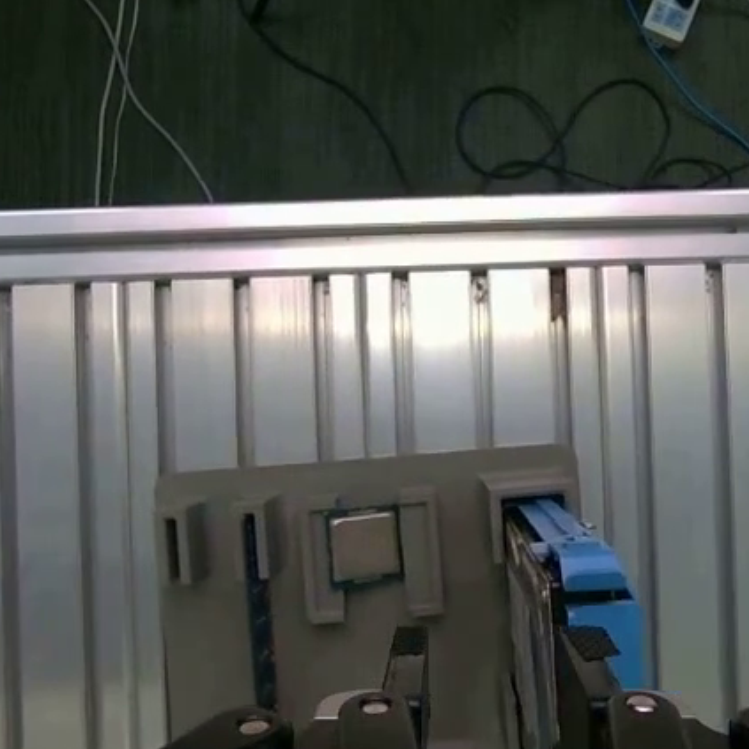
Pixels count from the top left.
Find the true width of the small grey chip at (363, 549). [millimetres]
32 mm
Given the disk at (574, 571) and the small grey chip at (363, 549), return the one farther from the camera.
the small grey chip
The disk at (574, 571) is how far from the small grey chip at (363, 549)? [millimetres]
162 mm
